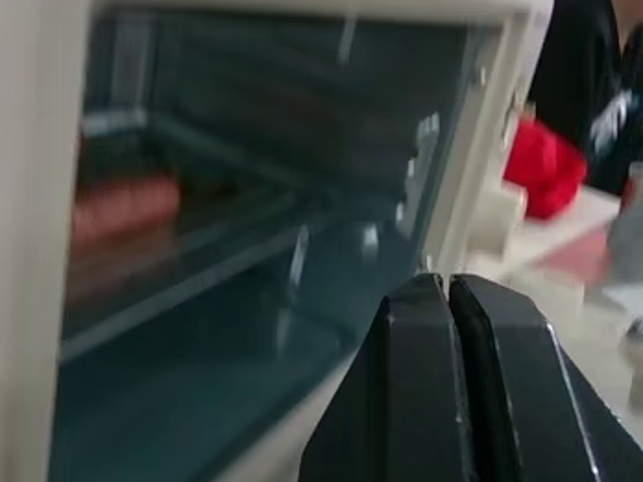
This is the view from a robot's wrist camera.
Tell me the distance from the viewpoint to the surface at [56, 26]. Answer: 0.103 meters
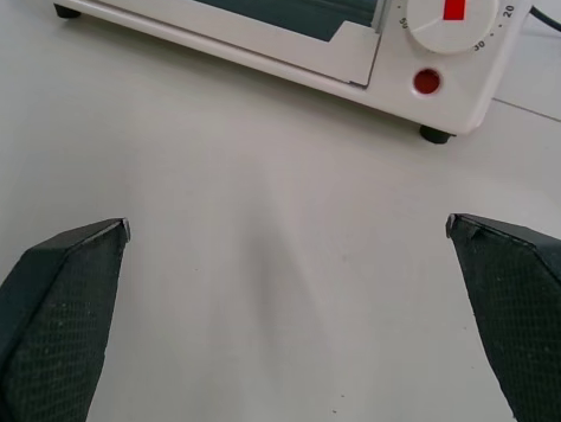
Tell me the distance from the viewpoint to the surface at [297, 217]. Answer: 0.210 meters
